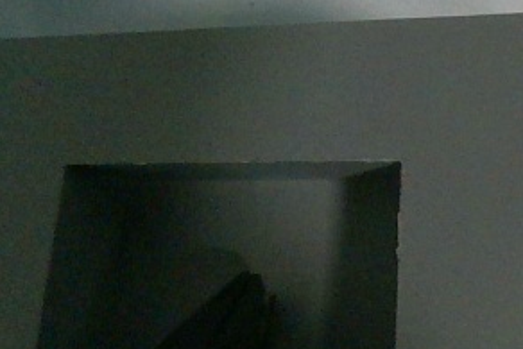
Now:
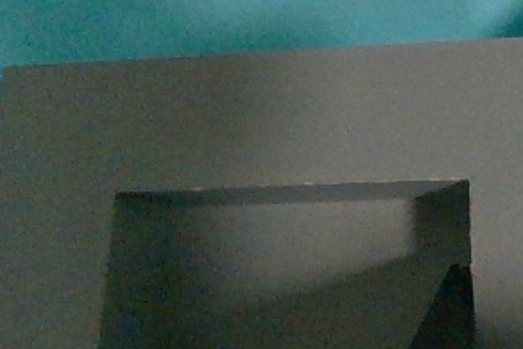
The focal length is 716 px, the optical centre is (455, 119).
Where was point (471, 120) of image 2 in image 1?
moved
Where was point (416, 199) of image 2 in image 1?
moved
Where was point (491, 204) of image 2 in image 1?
moved
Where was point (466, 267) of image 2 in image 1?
on the gripper
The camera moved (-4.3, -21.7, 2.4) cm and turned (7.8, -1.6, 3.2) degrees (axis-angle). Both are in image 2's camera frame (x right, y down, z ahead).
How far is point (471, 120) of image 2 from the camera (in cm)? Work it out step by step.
In image 1: it moved, so can't triangulate
Depth ≈ 9.3 cm
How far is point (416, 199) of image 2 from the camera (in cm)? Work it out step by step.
In image 1: it moved, so can't triangulate
Depth ≈ 10.4 cm
